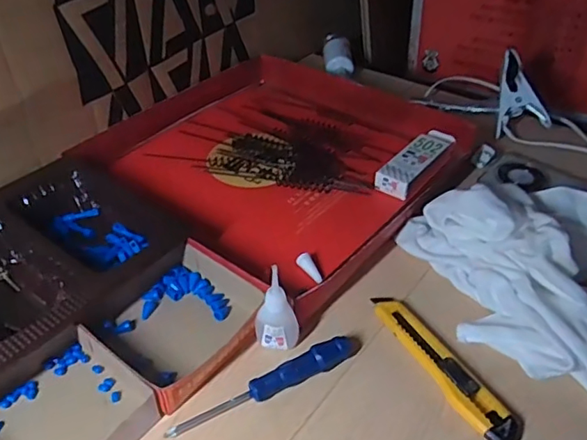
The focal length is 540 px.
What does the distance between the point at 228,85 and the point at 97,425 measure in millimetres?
501

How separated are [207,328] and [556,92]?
2.078 ft

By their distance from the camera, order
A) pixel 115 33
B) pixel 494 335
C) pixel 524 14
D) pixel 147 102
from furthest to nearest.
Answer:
pixel 524 14 > pixel 147 102 > pixel 115 33 > pixel 494 335

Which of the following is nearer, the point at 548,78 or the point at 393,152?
the point at 393,152

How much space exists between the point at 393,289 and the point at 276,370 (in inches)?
5.72

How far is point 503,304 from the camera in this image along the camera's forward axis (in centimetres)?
46.4

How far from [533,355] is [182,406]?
0.915ft

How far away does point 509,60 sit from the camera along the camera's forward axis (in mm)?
651

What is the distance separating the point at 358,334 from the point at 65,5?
1.388 feet

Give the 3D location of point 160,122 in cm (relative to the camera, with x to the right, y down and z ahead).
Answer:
(-16.9, -12.3, 69.1)

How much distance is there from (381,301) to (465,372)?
9.1 cm

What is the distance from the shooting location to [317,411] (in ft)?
1.360

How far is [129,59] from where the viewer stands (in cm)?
62.7

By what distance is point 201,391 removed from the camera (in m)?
0.428

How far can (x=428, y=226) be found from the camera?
53.4 centimetres

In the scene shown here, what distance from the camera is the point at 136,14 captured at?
2.009 feet

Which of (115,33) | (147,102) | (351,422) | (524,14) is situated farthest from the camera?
(524,14)

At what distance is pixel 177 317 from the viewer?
48.7cm

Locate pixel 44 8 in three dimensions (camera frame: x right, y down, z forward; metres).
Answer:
(-0.236, -0.201, 0.516)

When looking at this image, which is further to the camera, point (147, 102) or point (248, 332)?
point (147, 102)

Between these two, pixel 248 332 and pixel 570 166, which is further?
pixel 570 166

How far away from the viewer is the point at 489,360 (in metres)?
0.450

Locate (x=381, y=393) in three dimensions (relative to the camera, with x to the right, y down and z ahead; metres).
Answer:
(0.069, 0.136, 0.424)
